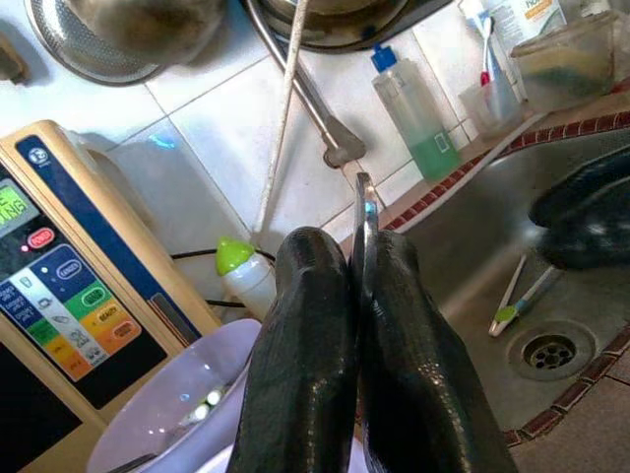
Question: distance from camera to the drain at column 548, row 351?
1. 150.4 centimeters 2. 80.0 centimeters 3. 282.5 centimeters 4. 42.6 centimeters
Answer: 4

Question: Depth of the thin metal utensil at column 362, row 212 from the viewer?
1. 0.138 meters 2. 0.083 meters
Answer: 2

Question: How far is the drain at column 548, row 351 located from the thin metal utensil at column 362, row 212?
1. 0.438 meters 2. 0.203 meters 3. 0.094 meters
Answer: 1

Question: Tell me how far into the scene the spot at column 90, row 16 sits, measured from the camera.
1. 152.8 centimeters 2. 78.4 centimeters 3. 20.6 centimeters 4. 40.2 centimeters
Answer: 4

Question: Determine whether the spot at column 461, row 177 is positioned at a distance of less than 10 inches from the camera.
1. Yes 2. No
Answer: 2

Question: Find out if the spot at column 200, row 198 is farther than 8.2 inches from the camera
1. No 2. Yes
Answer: 2

